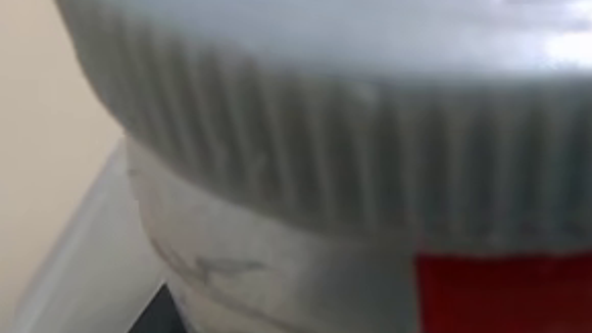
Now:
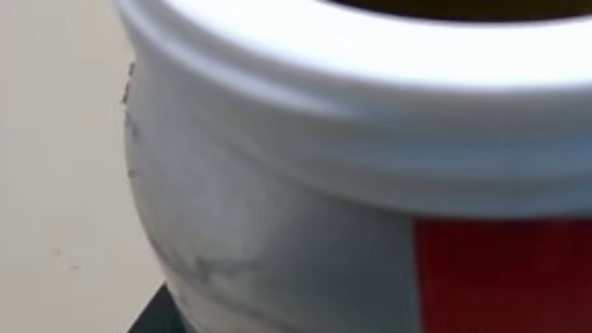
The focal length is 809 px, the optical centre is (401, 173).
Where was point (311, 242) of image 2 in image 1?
moved
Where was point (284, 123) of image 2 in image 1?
moved
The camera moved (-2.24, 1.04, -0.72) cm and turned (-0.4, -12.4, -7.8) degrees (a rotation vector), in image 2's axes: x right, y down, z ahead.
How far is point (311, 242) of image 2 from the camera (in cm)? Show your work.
In image 1: it moved, so can't triangulate
Depth: about 5.7 cm
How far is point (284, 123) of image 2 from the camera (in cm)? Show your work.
In image 1: it moved, so can't triangulate
Depth: about 5.3 cm
